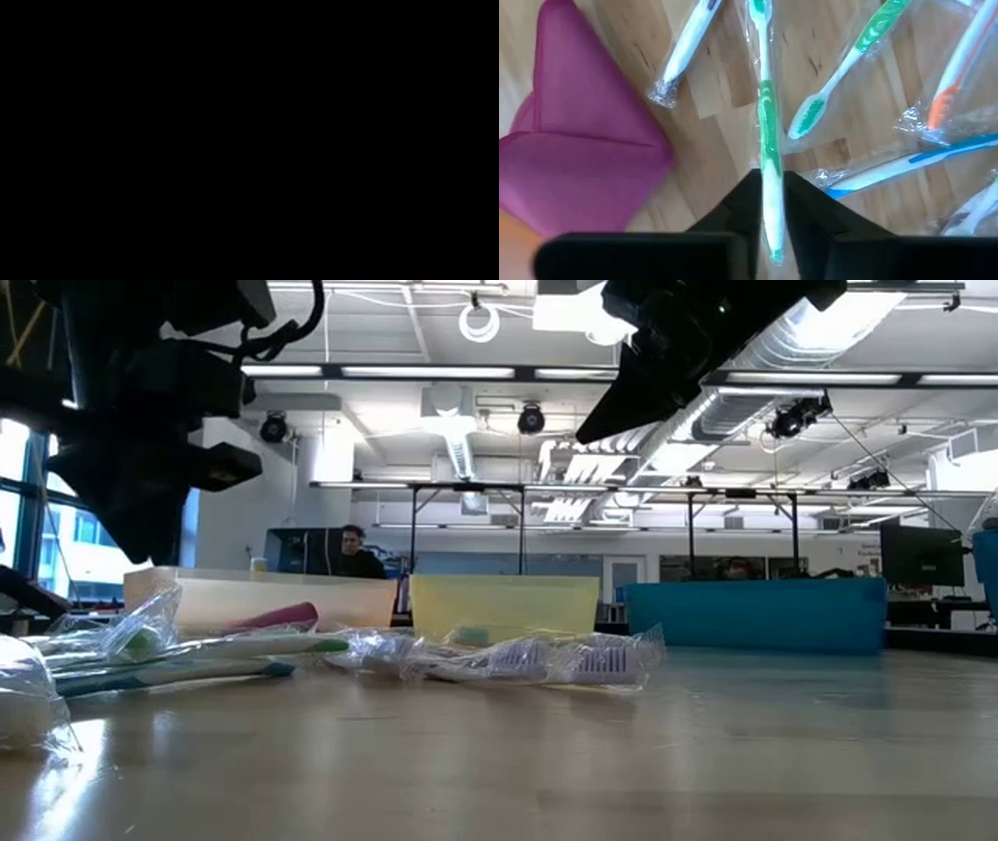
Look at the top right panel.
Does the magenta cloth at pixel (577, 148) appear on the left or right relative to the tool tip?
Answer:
left
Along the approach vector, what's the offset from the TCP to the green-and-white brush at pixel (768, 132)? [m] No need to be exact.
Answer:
around 0.06 metres
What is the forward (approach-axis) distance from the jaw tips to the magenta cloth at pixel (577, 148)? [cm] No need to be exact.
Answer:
around 4 centimetres
